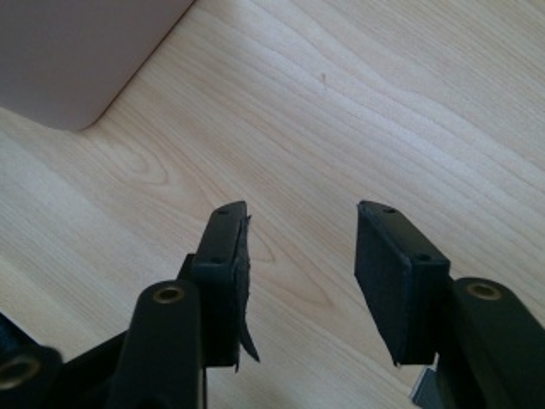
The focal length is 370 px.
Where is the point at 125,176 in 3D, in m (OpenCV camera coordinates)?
(-0.088, -0.017, 0.221)

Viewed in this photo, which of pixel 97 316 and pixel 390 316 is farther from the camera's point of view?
pixel 97 316

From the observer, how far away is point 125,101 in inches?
8.83

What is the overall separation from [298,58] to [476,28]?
107mm

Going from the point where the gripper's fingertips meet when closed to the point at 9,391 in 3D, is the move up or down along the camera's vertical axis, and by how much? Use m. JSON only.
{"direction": "down", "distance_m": 0.018}

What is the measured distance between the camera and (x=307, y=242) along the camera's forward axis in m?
0.214

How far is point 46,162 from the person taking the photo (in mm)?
224

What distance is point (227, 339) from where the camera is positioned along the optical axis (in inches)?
3.10

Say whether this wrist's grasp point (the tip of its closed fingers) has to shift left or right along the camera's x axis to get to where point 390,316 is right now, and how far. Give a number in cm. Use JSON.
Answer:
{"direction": "right", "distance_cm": 1.8}

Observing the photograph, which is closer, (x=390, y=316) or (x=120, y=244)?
(x=390, y=316)

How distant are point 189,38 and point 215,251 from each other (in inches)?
7.37

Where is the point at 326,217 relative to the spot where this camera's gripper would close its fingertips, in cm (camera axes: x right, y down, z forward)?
(2.3, -0.1, 10.3)

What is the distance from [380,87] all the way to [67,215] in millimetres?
203

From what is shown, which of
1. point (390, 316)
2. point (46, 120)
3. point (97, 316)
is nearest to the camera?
point (390, 316)

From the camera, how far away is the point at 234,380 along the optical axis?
0.691ft

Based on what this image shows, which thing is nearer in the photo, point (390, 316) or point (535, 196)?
point (390, 316)

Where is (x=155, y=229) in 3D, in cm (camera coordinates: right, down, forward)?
(-6.9, 1.5, 21.9)

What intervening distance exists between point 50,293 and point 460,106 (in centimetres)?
26.7

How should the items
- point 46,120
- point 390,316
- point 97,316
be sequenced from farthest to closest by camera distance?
1. point 97,316
2. point 46,120
3. point 390,316

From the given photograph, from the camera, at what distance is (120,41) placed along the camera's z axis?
0.630 feet

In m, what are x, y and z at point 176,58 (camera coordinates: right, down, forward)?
(-0.059, -0.089, 0.225)

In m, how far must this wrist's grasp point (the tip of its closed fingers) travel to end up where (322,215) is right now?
0.105

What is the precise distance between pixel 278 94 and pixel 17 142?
0.534ft

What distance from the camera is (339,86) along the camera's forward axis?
0.722ft

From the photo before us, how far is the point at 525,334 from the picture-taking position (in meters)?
0.058

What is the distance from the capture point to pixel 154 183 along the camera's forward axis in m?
0.220
